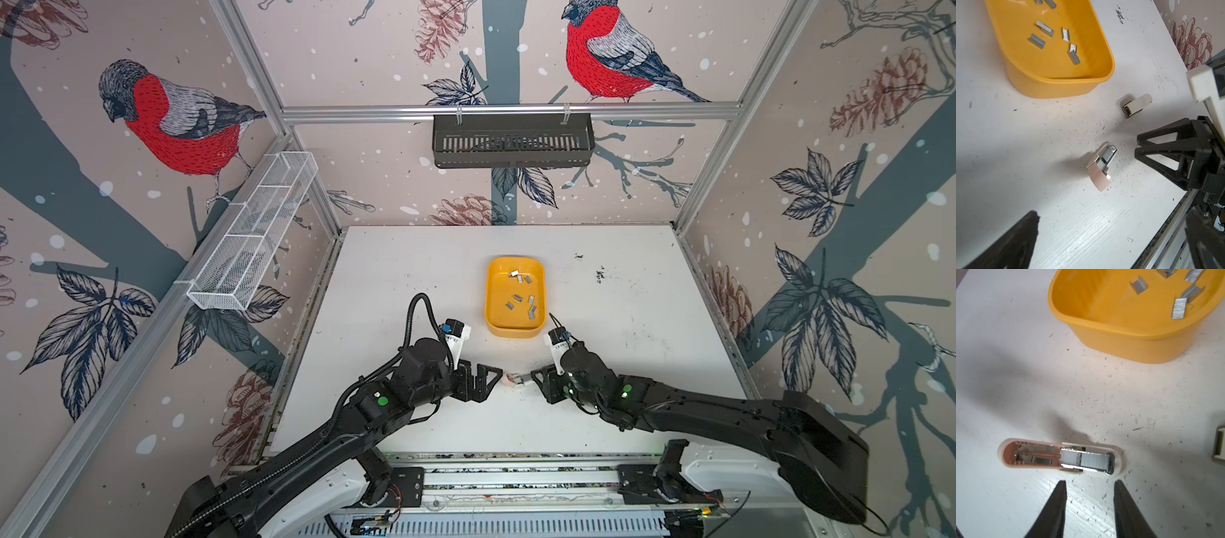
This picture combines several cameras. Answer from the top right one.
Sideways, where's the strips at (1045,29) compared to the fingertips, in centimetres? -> left 11.3
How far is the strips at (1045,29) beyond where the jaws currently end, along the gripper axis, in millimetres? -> 256
